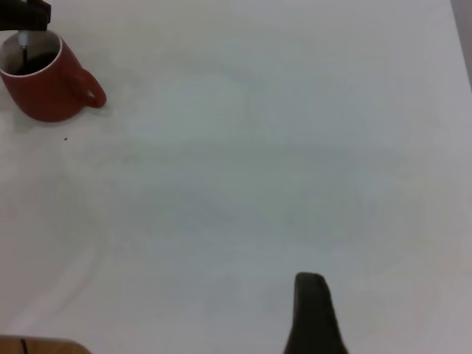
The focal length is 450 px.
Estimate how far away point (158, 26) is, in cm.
66.8
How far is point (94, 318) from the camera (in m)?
0.47
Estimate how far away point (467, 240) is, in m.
0.50
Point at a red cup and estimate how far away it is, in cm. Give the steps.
Pixel: (51, 94)
Opposite edges: (17, 103), (74, 56)
Apparent span = √((74 − 17)² + (103 − 56)²) = 74 px
True span ≈ 9.4 cm
Distance = focal length × true span ÷ apparent span = 450 × 9.4 ÷ 74 = 57.2 cm
